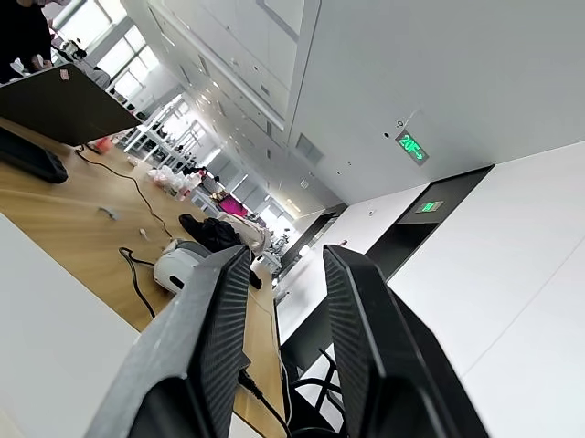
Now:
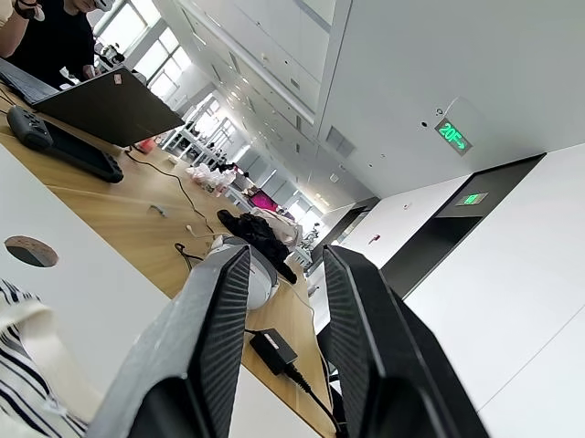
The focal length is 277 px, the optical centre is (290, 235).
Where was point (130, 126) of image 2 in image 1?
[81, 124]
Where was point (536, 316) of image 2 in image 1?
[485, 316]
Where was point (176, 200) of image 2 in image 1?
[131, 203]
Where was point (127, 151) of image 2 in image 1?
[78, 151]
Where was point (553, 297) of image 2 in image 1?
[500, 299]
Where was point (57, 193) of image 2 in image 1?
out of view
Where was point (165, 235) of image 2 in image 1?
[113, 240]
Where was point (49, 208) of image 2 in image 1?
out of view
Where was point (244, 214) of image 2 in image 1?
[208, 219]
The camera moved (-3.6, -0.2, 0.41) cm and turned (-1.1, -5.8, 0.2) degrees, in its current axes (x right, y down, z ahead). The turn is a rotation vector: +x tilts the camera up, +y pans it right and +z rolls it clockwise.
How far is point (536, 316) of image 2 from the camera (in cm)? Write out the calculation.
Match in image 1: (485, 316)
Lens distortion: small
With the camera's turn undone = (485, 316) rotated by (1.1, 5.8, -0.2) degrees = (529, 316)
Parallax in x = 529 - 536 = -7 px, too small to triangulate
Estimated depth ≈ 129.6 cm
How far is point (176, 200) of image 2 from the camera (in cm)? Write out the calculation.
Match in image 1: (131, 203)
Lens distortion: small
With the camera's turn undone = (131, 203) rotated by (1.1, 5.8, -0.2) degrees = (166, 200)
Parallax in x = 166 - 176 = -10 px
Pixels from centre = 166 - 290 = -124 px
Depth = (focal length × move right - pixels from centre × move ahead) / parallax = (277 × (-3.6) - (-124) × 0.41) / (-10) = (-997.2 - (-50.84)) / (-10) = -946.36 / (-10) = 94.6 cm
